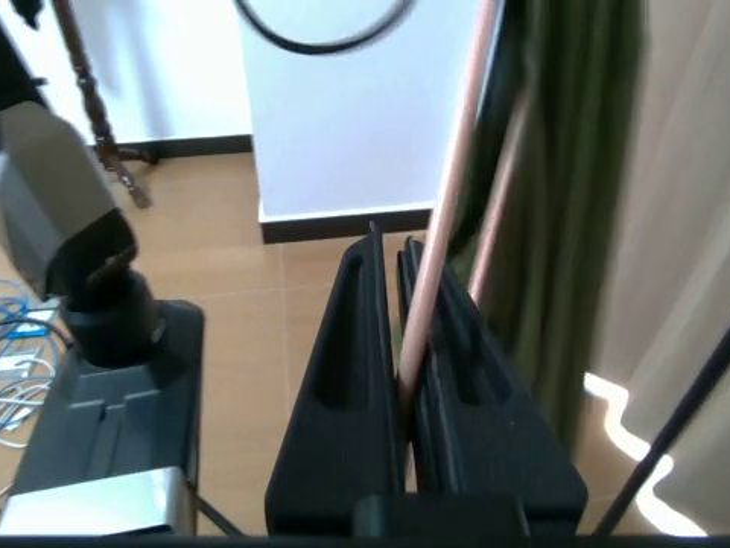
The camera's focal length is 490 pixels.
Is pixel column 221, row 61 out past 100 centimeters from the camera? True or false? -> True
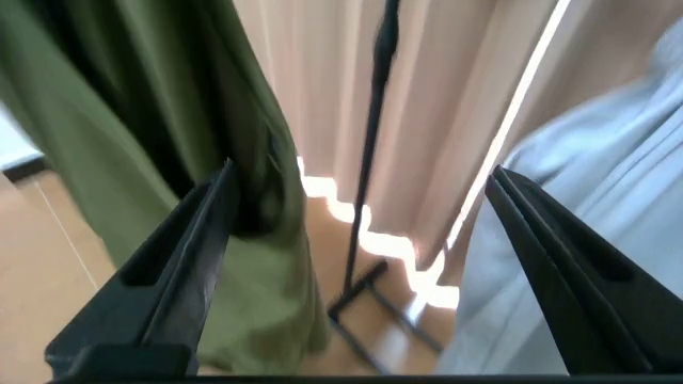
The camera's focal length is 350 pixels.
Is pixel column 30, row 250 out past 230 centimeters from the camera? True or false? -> False
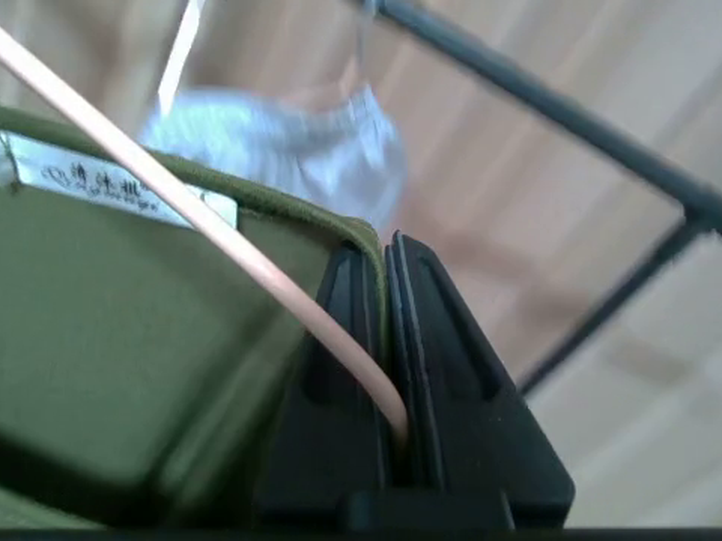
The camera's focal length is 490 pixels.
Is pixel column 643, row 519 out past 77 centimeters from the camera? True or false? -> True
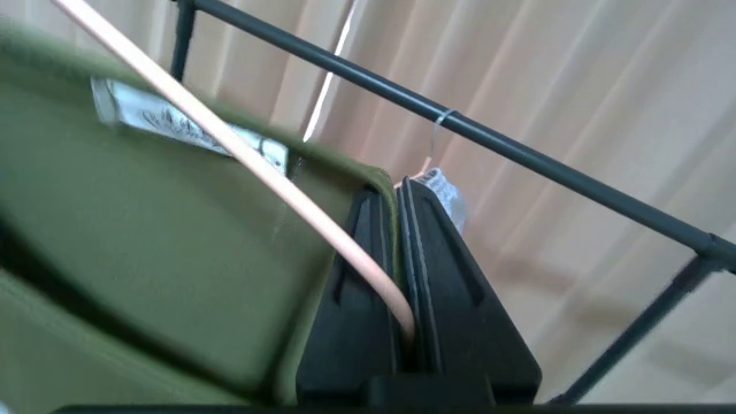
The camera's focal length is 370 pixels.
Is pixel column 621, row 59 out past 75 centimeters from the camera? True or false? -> False
